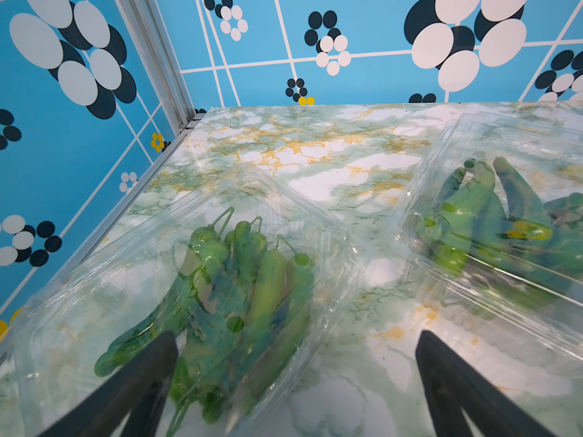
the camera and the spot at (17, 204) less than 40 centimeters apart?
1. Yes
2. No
1. Yes
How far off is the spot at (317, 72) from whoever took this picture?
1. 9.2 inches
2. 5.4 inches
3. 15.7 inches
3. 15.7 inches
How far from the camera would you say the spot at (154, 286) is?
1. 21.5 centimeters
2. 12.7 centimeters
1. 21.5 centimeters
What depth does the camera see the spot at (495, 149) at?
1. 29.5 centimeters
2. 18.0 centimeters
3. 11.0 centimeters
1. 29.5 centimeters
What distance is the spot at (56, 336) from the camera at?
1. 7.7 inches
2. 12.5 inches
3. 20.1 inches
1. 7.7 inches
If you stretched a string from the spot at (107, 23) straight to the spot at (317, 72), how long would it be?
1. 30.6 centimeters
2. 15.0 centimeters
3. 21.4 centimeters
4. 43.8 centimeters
1. 30.6 centimeters
